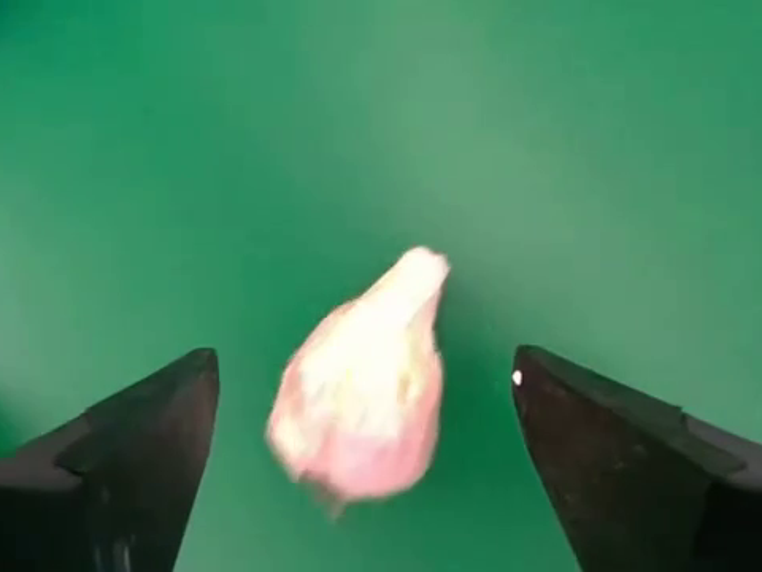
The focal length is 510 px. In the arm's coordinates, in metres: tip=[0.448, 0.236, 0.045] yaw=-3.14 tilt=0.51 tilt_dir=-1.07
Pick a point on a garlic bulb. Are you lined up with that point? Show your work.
Garlic bulb: pixel (357, 404)
Spot straight below the gripper: (378, 369)
Error right in the picture ≈ -0.005 m
Error up in the picture ≈ -0.008 m
Picture right, in the arm's axes = (cos(yaw), sin(yaw)) = (cos(-3.14), sin(-3.14)) = (-1.000, -0.002)
Picture up, in the arm's axes = (-sin(yaw), cos(yaw)) = (0.002, -1.000)
Move = error right × picture right + error up × picture up = -0.005 × (-1.000, -0.002) + (-0.008) × (0.002, -1.000) = (0.005, 0.008) m
Target = tip + move = (0.448, 0.236) + (0.005, 0.008) = (0.453, 0.244) m
Distance to move = √(0.005² + 0.008²) = 0.009 m
Lined up (within 0.02 m)? 0.009 < 0.02, so yes
